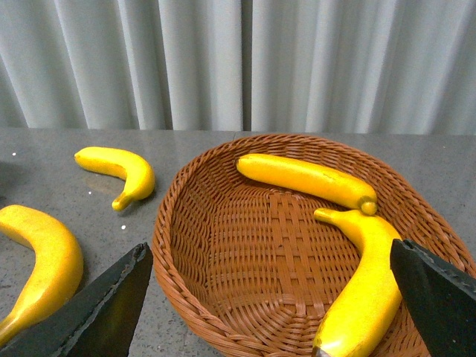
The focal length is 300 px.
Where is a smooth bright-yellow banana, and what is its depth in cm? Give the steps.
Position in the image: (329, 184)
Edges: (240, 157), (376, 199)
Apparent size = sqrt((376 - 240)**2 + (199 - 157)**2) = 142 px
Physical size ~ 17.8 cm
Distance from the camera = focal length * physical size / apparent size = 300 * 17.8 / 142 = 37.6 cm
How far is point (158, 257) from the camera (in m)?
0.22
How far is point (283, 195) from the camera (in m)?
0.40
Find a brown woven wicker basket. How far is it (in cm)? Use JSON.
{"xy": [251, 271], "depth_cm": 28.6}
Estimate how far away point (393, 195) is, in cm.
32.2
